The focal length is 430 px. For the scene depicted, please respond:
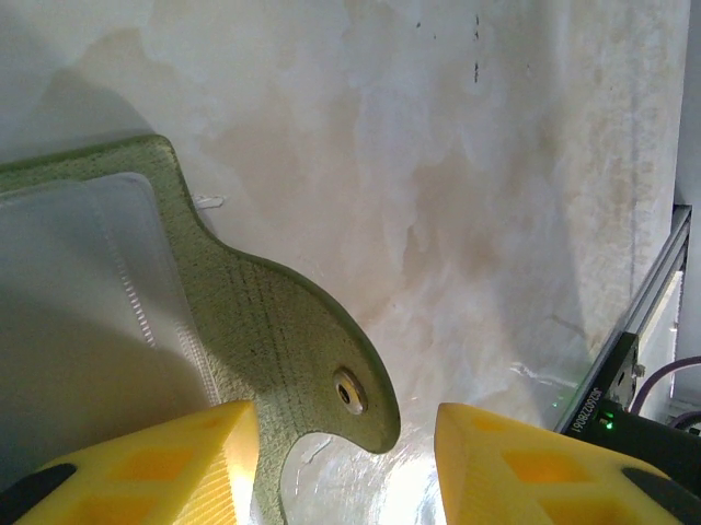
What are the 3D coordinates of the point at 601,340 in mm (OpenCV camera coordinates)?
(186, 54, 307)

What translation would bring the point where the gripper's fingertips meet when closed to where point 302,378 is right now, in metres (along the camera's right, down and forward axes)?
(-0.010, -0.009, 0.001)

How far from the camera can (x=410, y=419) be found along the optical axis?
150 millimetres

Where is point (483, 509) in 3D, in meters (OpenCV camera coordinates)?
(0.021, 0.037, 0.065)

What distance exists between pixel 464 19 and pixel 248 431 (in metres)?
0.136

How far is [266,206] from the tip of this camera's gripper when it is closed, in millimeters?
51

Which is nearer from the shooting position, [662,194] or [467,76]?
[467,76]

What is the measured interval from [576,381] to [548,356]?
0.066 metres

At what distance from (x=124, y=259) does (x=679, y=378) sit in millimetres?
700

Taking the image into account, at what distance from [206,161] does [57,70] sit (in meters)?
0.028

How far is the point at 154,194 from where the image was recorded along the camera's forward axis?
0.078 meters

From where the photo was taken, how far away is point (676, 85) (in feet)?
1.122

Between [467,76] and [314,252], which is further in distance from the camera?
[467,76]

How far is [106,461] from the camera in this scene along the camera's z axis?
65mm

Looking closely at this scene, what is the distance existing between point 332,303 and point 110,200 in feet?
0.139

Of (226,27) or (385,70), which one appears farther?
(385,70)

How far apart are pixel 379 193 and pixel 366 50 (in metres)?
0.037

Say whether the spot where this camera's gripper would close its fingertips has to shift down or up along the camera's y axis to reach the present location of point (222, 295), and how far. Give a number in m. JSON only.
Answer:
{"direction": "up", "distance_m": 0.028}

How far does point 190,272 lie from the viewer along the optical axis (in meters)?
0.083

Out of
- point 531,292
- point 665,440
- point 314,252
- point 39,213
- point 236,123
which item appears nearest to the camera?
point 39,213

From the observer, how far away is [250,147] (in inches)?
3.60

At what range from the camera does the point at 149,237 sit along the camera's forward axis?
0.247ft

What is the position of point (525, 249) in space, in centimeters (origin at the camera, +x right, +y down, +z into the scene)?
(8.2, -0.7, 19.4)

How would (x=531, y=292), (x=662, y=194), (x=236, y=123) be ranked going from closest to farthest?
(x=236, y=123)
(x=531, y=292)
(x=662, y=194)

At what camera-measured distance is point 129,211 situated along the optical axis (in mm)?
73

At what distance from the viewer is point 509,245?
7.18 inches

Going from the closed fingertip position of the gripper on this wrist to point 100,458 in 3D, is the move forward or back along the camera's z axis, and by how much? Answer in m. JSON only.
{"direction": "back", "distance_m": 0.028}
